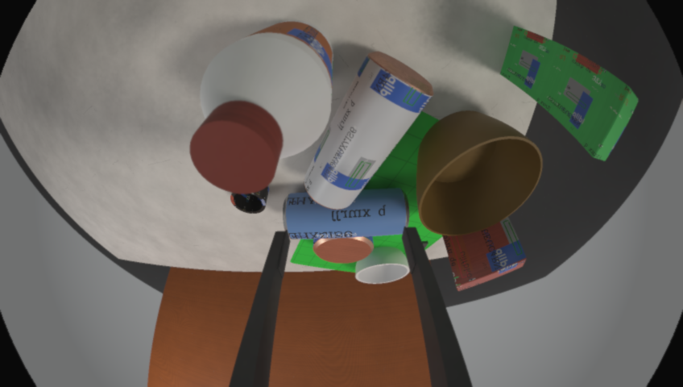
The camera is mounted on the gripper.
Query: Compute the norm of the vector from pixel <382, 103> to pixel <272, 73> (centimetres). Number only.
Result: 8.0
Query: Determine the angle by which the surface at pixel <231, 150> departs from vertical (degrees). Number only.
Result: 90
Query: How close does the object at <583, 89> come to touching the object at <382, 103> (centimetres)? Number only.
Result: 8.2
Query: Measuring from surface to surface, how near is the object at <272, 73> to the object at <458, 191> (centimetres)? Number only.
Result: 9.1
